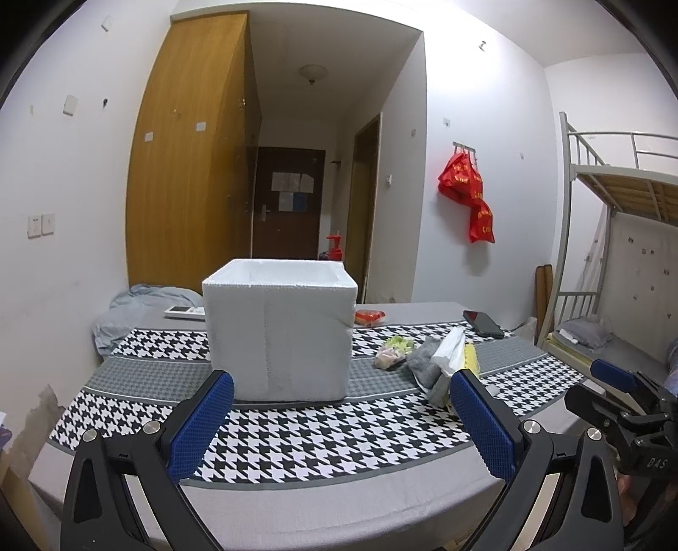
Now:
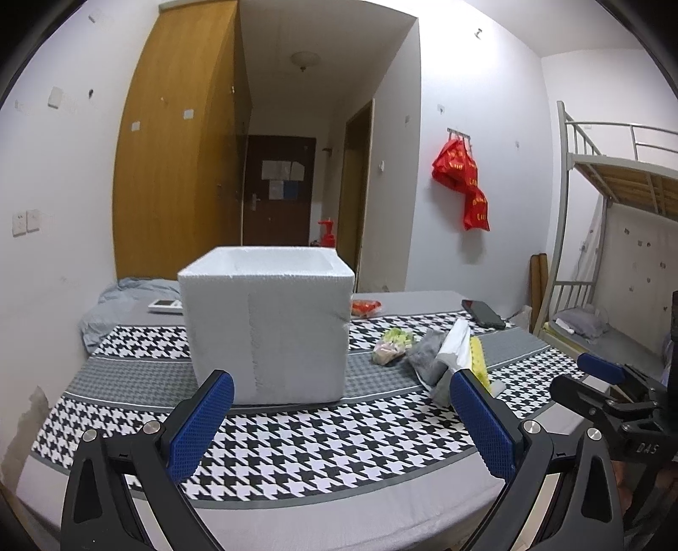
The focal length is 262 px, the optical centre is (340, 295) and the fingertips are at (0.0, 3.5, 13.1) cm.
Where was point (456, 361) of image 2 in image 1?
[448, 364]
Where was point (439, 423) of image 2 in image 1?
[433, 421]
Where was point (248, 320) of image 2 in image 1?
[263, 324]
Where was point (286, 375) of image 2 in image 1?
[294, 376]
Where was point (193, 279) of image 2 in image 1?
[216, 287]
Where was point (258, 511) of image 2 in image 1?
[266, 492]
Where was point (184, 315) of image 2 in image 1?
[205, 320]
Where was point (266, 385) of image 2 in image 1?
[276, 384]
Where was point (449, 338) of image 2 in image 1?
[443, 344]
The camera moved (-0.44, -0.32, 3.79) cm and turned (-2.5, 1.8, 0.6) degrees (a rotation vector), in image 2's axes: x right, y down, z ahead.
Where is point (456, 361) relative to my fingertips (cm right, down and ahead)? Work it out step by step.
Same point in image 1: (448, 364)
Lens distortion: small
Corrected for the turn = (448, 364) rotated by (2.5, -1.8, -0.6) degrees = (438, 350)
Shift in x = 438 - 456 = -18 px
Pixels from centre = 438 - 340 = 98 px
Depth = (focal length * move right - pixels from centre * move ahead) / shift = (262 * (-0.44) - 98 * 3.79) / (-18) = (-115.28 - 371.42) / (-18) = -486.7 / (-18) = 27.0 cm
Right of the camera: about 13.1 cm
Down from the camera: about 7.5 cm
Offset = (right, down, depth) - fingertips = (13.1, 7.5, 27.0) - (0.0, 3.5, 13.1) = (13.1, 4.0, 13.9) cm
Between the fingers? no
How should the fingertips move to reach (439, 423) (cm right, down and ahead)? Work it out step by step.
Same point in image 1: (433, 421)
Lens distortion: large, but it has little effect on this depth
Corrected for the turn = (433, 421) rotated by (2.5, -1.8, -0.6) degrees = (423, 405)
Shift in y = 405 - 423 = -18 px
Pixels from centre = 405 - 295 = 110 px
Depth = (focal length * move down - pixels from centre * move ahead) / shift = (262 * (-0.32) - 110 * 3.79) / (-18) = (-83.84 - 416.9) / (-18) = -500.74 / (-18) = 27.8 cm
Right of the camera: about 12.1 cm
Down from the camera: about 15.8 cm
Offset = (right, down, depth) - fingertips = (12.1, 15.8, 27.8) - (0.0, 3.5, 13.1) = (12.1, 12.3, 14.7) cm
Between the fingers? no
